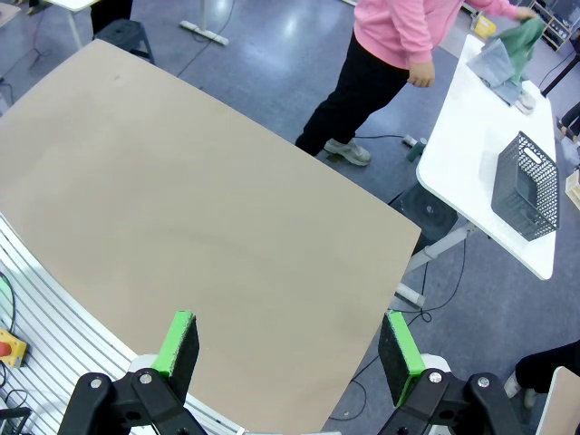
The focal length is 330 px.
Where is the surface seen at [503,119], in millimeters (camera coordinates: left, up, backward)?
(-851, 426, -1083)

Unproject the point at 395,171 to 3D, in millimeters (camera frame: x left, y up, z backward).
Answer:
(-651, 335, -1980)

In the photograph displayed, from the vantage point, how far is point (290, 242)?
0.702 metres

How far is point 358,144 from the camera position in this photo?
2008mm

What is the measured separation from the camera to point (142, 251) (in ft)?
2.071

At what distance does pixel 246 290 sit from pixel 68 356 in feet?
1.614

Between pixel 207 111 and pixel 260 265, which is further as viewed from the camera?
pixel 207 111

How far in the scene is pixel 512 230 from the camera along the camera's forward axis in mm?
858

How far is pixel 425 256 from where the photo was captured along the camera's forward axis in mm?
1264

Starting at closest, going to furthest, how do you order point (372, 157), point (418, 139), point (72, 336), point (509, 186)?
point (72, 336), point (509, 186), point (372, 157), point (418, 139)

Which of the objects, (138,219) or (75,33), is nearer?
(138,219)

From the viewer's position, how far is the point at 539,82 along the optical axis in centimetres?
304.5

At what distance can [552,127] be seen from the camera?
1190 mm

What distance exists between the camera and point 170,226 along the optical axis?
26.18 inches

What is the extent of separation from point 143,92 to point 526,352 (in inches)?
96.74

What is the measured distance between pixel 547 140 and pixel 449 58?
7.026 ft

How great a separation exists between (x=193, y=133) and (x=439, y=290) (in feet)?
5.117

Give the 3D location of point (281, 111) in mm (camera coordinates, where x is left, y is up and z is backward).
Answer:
(67, 724, -2003)

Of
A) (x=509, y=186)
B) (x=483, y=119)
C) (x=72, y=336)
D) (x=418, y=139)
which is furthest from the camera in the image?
(x=418, y=139)

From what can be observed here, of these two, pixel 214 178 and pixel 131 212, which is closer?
pixel 131 212

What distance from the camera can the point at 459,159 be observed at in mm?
919

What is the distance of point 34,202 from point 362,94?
116.6 cm

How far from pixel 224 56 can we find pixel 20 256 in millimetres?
1971
